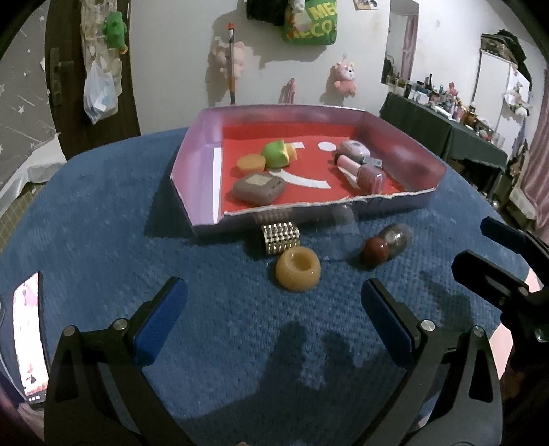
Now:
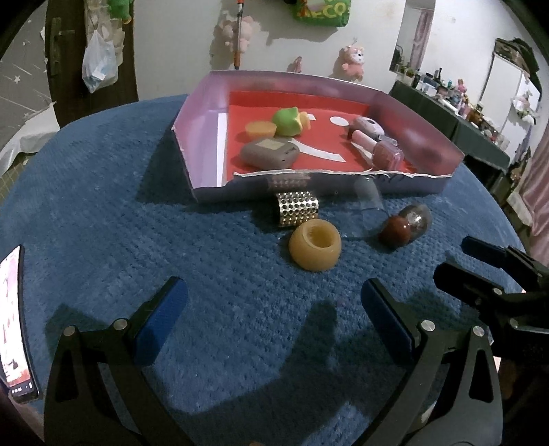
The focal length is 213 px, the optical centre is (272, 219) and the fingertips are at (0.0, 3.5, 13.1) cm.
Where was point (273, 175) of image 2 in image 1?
[257, 212]
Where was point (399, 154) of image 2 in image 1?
[381, 176]
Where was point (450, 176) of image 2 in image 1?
[434, 190]
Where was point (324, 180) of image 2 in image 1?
[304, 212]
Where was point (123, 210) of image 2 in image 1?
[133, 244]
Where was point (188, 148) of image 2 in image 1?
[185, 190]
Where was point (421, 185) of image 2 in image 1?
[404, 202]
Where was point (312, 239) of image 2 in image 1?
[295, 263]
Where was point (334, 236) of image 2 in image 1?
[314, 260]
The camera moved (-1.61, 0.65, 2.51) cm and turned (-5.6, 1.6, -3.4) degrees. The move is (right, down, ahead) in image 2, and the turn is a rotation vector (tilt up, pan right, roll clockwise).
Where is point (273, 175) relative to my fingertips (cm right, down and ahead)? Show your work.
Same point in image 1: (257, 212)
Lens distortion: small
Without the rotation = (257, 212) rotated by (5.6, -1.6, 3.4) degrees = (252, 190)
Parallax in x = 252 − 273 = -21 px
Pixels from centre = 252 − 272 = -20 px
Depth = (focal length × move right − pixels from centre × move ahead) ÷ parallax = (213 × (-1.61) − (-20) × 2.51) ÷ (-21) = (-342.93 − (-50.2)) ÷ (-21) = -292.73 ÷ (-21) = 13.9 cm
Right of the camera = (x − centre x) × depth ÷ focal length = (273 − 272) × 13.9 ÷ 213 = 0.1 cm
Down from the camera = (y − centre y) × depth ÷ focal length = (175 − 219) × 13.9 ÷ 213 = -2.9 cm
Offset = (right, down, depth) − fingertips = (0.1, -2.9, 13.9) − (0.0, 3.5, 13.1) = (0.1, -6.4, 0.8) cm
Between the fingers? no
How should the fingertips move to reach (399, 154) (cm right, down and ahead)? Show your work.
Same point in image 1: (381, 176)
Lens distortion: too large to triangulate
Depth ≈ 20.8 cm
Right of the camera ≈ 14.9 cm
Down from the camera ≈ -7.6 cm
Offset = (right, down, depth) − fingertips = (14.9, -7.6, 20.8) − (0.0, 3.5, 13.1) = (14.9, -11.1, 7.7) cm
Between the fingers? no
